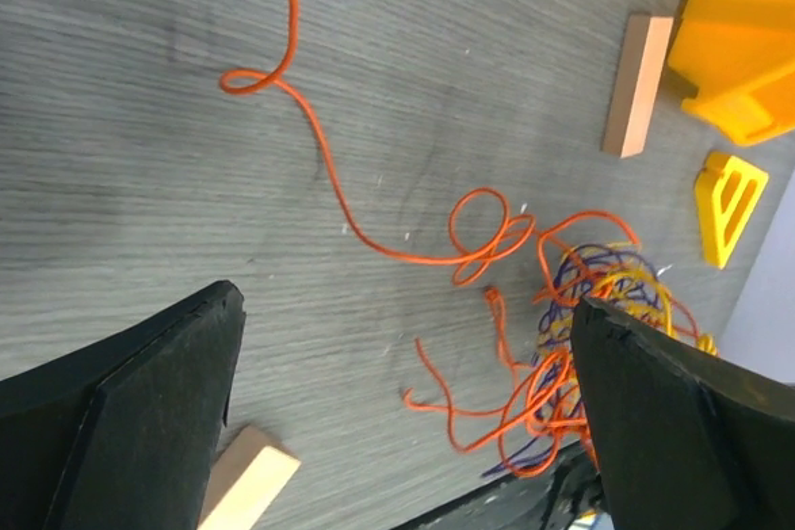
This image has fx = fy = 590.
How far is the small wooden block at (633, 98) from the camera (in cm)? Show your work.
True size ≈ 7.3 cm
Edges: (621, 156), (651, 17)
Size in pixels = √((651 - 621)² + (156 - 17)²) = 142 px
Depth = focal length × true size / size in pixels = 590 × 7.3 / 142 = 30.3 cm
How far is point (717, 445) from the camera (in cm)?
7.8
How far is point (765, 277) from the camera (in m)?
0.72
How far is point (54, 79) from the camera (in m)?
0.14
